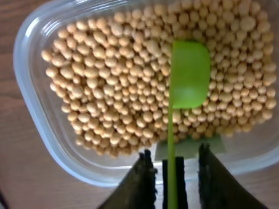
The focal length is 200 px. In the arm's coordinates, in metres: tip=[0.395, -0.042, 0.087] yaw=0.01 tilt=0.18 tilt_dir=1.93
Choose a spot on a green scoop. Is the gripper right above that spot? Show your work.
Green scoop: at (189, 74)
Where the gripper would land: (174, 128)
Gap right in the image ~ 0.008 m
Gap up in the image ~ 0.041 m
Image right, in the arm's axes = (cos(yaw), sin(yaw)) = (cos(0.01), sin(0.01)) = (1.000, 0.010)
Image up, in the arm's axes = (-sin(yaw), cos(yaw)) = (-0.010, 1.000)
Move = gap right * image right + gap up * image up = 0.008 * (1.000, 0.010) + 0.041 * (-0.010, 1.000) = (0.008, 0.041) m
New position = tip + move = (0.395, -0.042) + (0.008, 0.041) = (0.403, -0.001) m
Distance to move = sqrt(0.008**2 + 0.041**2) = 0.042 m
Lined up (within 0.02 m)? 0.042 >= 0.02, so no
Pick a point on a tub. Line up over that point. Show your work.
Tub: at (30, 43)
Where the gripper would land: (174, 128)
Gap right in the image ~ -0.078 m
Gap up in the image ~ 0.059 m
Image right, in the arm's axes = (cos(yaw), sin(yaw)) = (cos(0.01), sin(0.01)) = (1.000, 0.010)
Image up, in the arm's axes = (-sin(yaw), cos(yaw)) = (-0.010, 1.000)
Move = gap right * image right + gap up * image up = -0.078 * (1.000, 0.010) + 0.059 * (-0.010, 1.000) = (-0.079, 0.058) m
New position = tip + move = (0.395, -0.042) + (-0.079, 0.058) = (0.316, 0.016) m
Distance to move = sqrt((-0.079)**2 + 0.058**2) = 0.098 m
Lined up before moving (within 0.02 m)? 0.098 >= 0.02, so no
